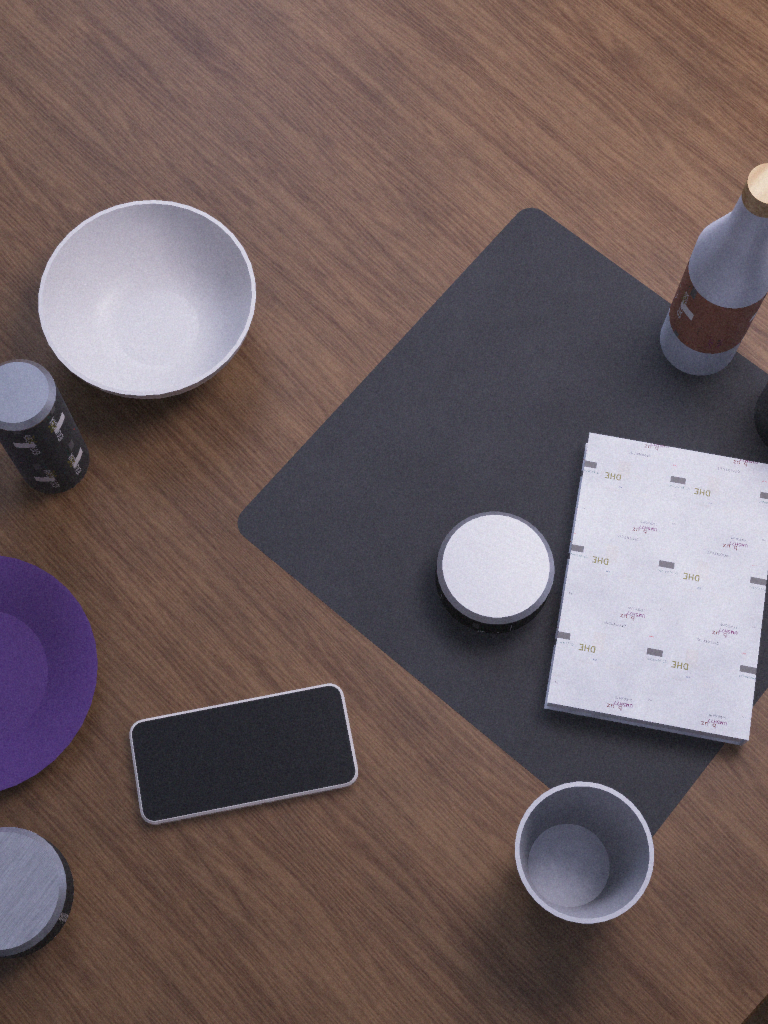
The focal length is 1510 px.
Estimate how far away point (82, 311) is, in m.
1.17
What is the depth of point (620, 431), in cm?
115.3
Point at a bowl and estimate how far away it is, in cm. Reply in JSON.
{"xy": [147, 299], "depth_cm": 118.4}
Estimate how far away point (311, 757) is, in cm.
106.3
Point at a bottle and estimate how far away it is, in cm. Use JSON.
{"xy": [721, 285], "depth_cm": 103.7}
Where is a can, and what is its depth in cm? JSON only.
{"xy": [39, 429], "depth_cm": 102.2}
